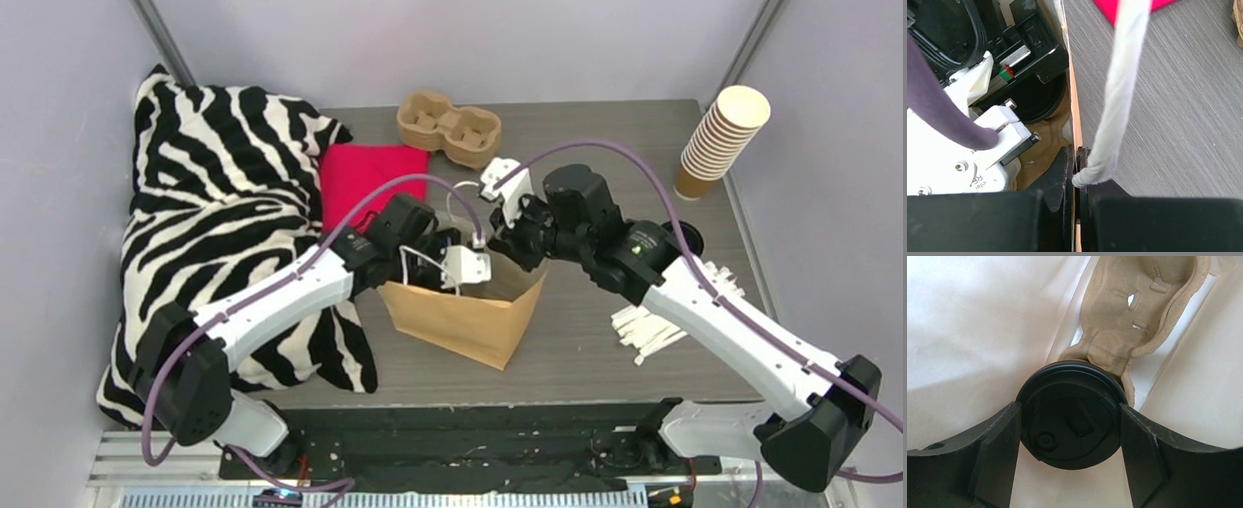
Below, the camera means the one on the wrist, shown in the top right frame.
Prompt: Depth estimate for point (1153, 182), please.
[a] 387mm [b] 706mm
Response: a

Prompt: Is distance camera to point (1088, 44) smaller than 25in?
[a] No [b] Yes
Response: b

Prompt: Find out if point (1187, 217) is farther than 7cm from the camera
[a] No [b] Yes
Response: a

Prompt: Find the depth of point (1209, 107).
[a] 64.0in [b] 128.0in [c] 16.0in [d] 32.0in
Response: c

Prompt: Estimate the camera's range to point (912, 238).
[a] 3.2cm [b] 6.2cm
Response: a

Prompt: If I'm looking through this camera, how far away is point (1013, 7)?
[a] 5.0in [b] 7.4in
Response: b

